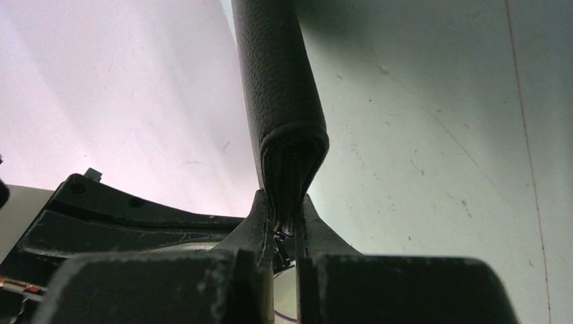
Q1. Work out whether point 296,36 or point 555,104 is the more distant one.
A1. point 296,36

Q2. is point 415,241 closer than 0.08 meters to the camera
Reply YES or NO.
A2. NO

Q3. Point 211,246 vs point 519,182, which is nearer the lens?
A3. point 519,182

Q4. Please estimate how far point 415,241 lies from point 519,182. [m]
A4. 0.094 meters

